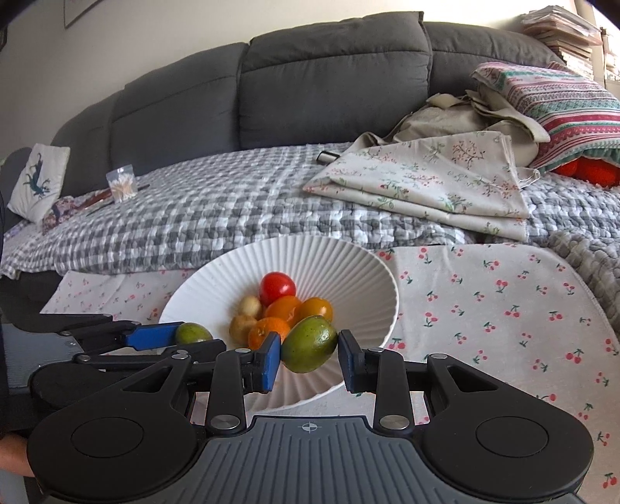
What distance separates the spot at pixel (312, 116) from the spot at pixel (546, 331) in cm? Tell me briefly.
About 74.3 cm apart.

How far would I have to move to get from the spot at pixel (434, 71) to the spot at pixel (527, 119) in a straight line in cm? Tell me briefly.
Roughly 43.3 cm in a straight line.

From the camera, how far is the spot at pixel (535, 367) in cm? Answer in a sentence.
It's about 17.2 cm away.

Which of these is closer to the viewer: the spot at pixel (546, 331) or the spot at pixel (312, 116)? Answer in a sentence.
It looks like the spot at pixel (546, 331) is nearer.

